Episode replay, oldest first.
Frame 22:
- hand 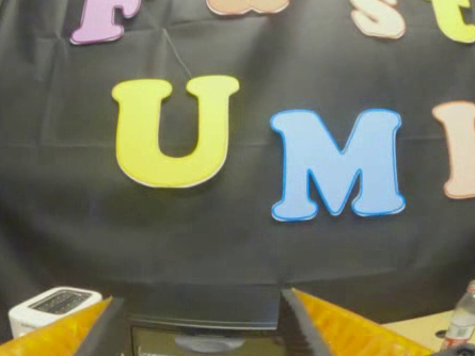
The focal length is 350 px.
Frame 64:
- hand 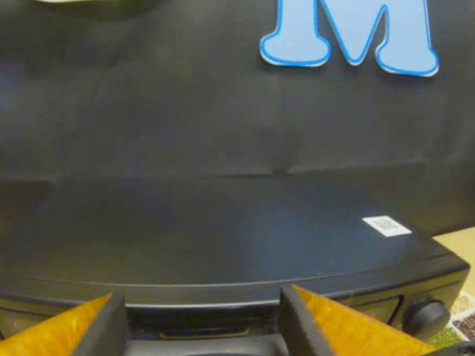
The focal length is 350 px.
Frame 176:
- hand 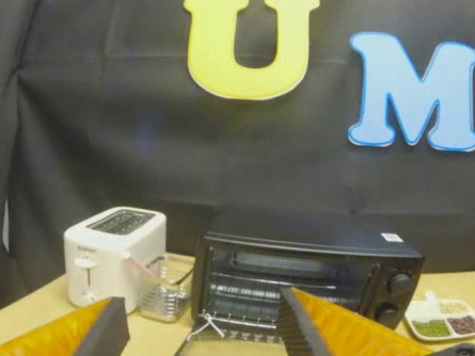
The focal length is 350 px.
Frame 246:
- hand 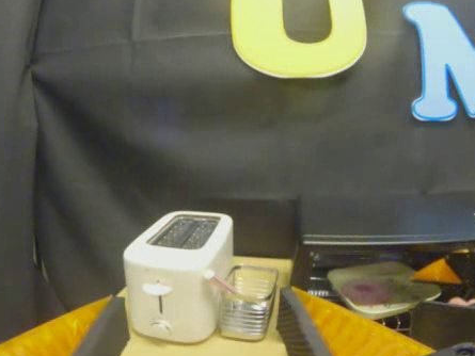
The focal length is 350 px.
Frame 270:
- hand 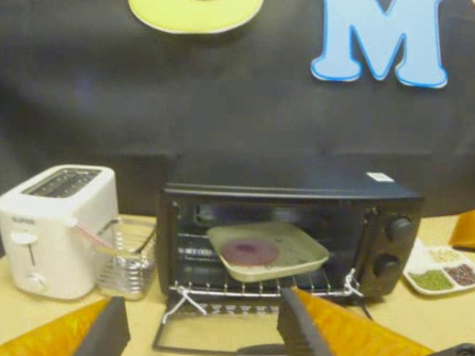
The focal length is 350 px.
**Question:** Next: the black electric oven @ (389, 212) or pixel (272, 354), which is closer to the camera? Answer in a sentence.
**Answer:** Comparing the black electric oven @ (389, 212) with pixel (272, 354), the nearer to the camera is pixel (272, 354).

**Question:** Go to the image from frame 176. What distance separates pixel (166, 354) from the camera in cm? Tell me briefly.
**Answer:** Pixel (166, 354) sits 49.4 centimeters from the camera.

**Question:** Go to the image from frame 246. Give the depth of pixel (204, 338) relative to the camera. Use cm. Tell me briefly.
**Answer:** The depth at pixel (204, 338) is 49.7 centimeters.

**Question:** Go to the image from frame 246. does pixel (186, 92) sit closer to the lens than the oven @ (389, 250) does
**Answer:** No.

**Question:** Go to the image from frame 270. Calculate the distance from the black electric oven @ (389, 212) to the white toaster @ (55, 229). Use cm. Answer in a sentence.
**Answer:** From the black electric oven @ (389, 212) to the white toaster @ (55, 229) it is 45.9 centimeters.

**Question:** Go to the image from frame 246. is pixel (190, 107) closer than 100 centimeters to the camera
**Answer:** Yes.

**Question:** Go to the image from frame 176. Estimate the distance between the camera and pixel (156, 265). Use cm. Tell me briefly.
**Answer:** Looking through the camera, pixel (156, 265) is about 66.1 centimeters away.

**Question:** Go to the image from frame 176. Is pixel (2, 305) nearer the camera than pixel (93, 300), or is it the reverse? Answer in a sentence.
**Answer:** Weighing pixel (2, 305) against pixel (93, 300) for camera distance, the nearer is pixel (93, 300).

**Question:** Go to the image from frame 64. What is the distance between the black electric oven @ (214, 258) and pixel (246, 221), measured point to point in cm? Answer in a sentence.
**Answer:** The estimated distance from pixel (246, 221) to the black electric oven @ (214, 258) is 7.4 centimeters.

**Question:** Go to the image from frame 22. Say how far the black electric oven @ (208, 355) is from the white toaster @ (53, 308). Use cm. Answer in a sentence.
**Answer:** Between the black electric oven @ (208, 355) and the white toaster @ (53, 308), the distance is 34.1 centimeters.

